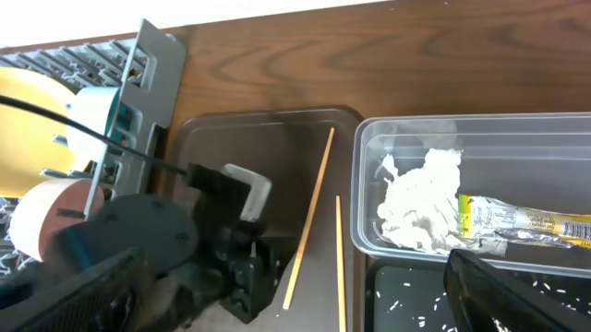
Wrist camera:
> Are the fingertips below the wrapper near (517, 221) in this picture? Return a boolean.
True.
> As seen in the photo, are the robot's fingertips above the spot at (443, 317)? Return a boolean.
True.
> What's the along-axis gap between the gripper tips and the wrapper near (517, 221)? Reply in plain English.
0.179 meters from the fingertips.
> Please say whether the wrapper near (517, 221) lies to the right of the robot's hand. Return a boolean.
true
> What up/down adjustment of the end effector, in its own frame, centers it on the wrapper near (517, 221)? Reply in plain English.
Shift 0.106 meters down.
